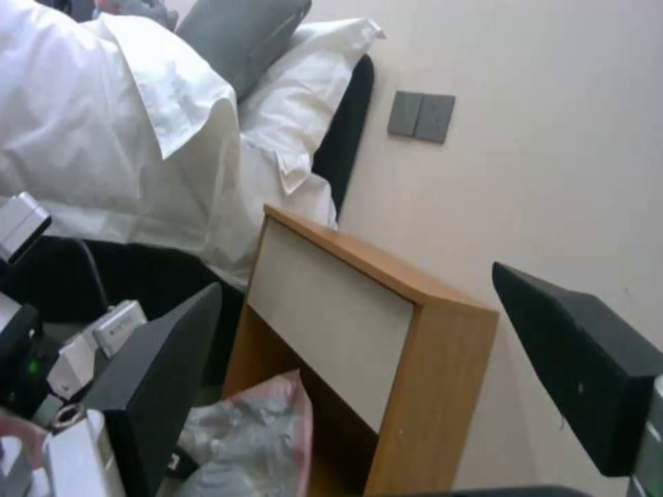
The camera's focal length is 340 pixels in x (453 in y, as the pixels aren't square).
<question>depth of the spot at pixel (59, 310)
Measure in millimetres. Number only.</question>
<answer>570</answer>
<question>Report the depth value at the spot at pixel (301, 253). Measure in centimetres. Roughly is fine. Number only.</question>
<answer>61</answer>
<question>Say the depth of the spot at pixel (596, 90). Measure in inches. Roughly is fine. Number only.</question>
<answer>24</answer>
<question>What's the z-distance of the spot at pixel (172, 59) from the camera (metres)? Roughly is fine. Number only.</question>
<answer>0.51</answer>
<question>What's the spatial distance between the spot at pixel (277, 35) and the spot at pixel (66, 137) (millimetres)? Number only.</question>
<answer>533</answer>
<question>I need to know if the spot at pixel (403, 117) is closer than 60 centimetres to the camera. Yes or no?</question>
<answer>no</answer>
